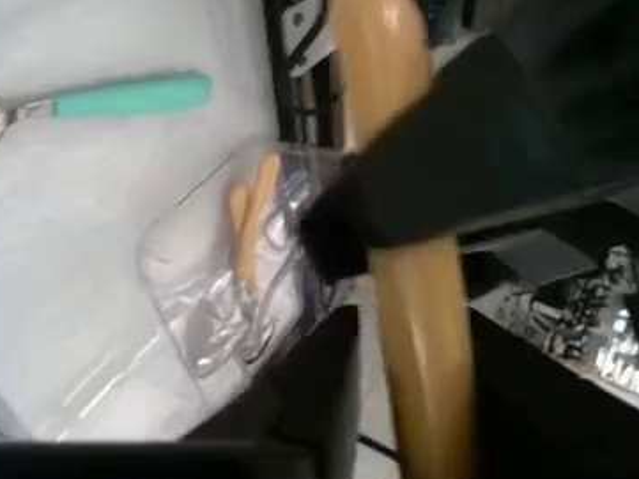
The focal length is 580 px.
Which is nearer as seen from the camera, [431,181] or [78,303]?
[431,181]

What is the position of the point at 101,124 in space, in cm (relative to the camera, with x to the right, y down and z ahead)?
(-12.2, -6.5, 32.8)

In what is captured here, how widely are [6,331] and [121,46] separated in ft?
0.55

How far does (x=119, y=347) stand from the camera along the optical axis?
40.7 centimetres

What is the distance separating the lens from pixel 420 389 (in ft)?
0.29

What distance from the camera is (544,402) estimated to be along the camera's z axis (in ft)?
0.22

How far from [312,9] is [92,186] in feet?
0.62

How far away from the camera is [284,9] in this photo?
1.292 ft

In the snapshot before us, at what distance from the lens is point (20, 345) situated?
33.1 cm

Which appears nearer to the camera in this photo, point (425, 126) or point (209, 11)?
point (425, 126)

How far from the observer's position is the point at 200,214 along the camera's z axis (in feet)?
1.43

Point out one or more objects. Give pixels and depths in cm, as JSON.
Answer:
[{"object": "orange spoon", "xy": [395, 266], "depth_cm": 9.3}]

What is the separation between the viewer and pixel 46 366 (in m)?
0.35

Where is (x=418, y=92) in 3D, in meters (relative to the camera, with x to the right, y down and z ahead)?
(0.017, -0.025, 0.095)

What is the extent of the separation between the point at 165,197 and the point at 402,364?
12.97 inches

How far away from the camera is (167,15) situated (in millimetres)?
342

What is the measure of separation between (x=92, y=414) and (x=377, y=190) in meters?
0.38

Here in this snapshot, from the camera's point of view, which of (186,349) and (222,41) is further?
(186,349)
